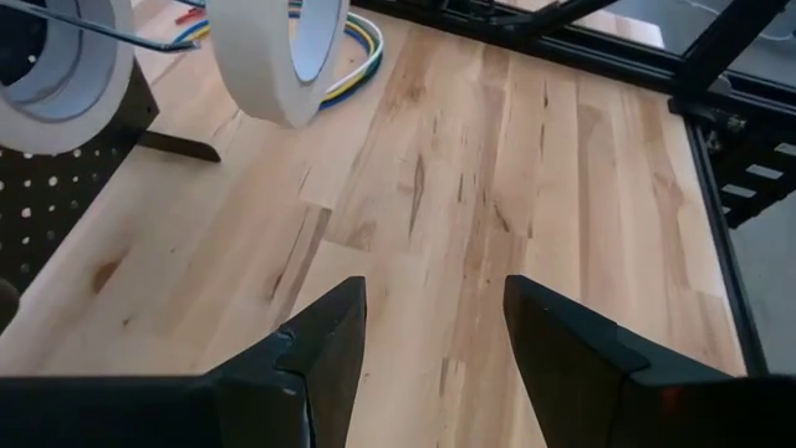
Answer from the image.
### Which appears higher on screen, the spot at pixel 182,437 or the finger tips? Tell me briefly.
In the picture, the finger tips appear higher than the spot at pixel 182,437.

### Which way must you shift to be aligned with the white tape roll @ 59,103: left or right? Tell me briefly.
Going by the photo, left.

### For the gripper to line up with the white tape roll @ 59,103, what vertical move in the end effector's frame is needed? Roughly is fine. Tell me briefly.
About 0.05 m up.

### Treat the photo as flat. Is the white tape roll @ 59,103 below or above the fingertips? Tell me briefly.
In the photo, the white tape roll @ 59,103 is above the fingertips.

